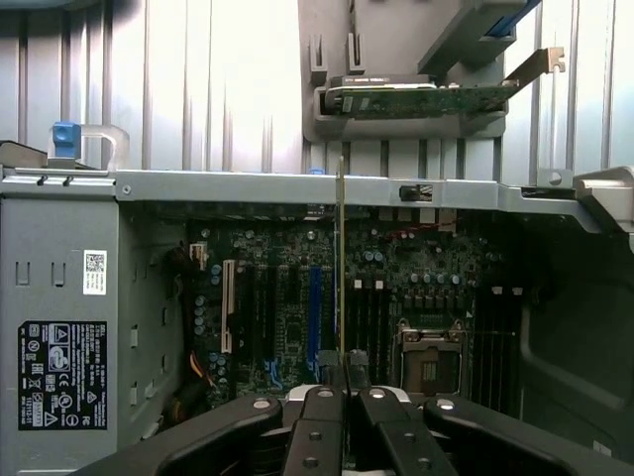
In this picture, how far from the camera is the point at (191, 103) in metres? Digits only.
=> 0.382
From this vantage point, how far off is the point at (211, 147) in metres? Digits only.
=> 0.383
Taking depth into account, what's the distance between the point at (329, 304) and the point at (211, 147) in metres? Digits only.
=> 0.193
